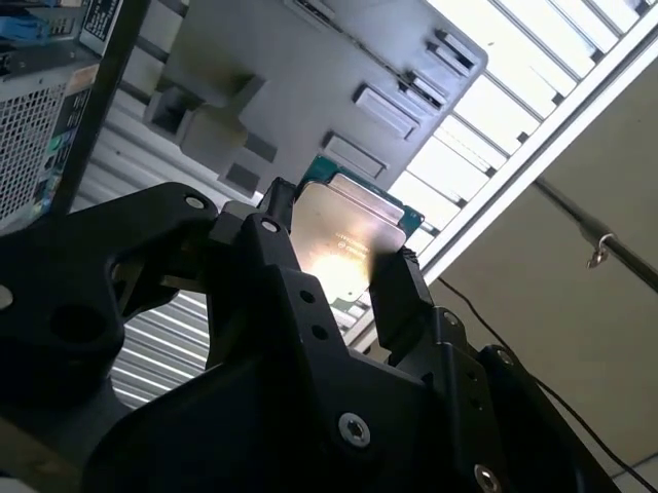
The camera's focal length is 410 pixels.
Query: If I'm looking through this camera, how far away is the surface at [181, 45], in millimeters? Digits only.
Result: 319
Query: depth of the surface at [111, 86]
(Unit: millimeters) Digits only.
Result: 323
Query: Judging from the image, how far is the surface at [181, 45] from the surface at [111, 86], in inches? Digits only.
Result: 2.6
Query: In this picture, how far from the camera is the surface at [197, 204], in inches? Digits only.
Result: 4.2
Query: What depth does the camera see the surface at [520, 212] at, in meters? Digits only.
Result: 1.313
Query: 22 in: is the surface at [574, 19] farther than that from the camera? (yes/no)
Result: No.
